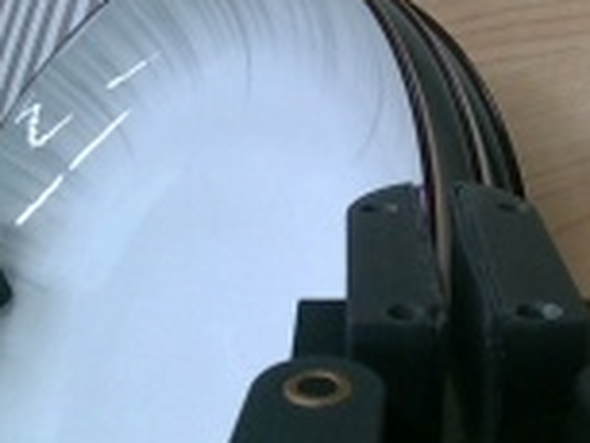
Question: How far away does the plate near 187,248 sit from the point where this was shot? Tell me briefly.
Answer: Measured from the camera, the plate near 187,248 is 20.5cm away.

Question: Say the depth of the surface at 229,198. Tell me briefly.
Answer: Seen from the camera, the surface at 229,198 lies at a depth of 19.7cm.

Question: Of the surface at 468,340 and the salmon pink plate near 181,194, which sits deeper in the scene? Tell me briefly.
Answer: I don't see any salmon pink plate in this image.

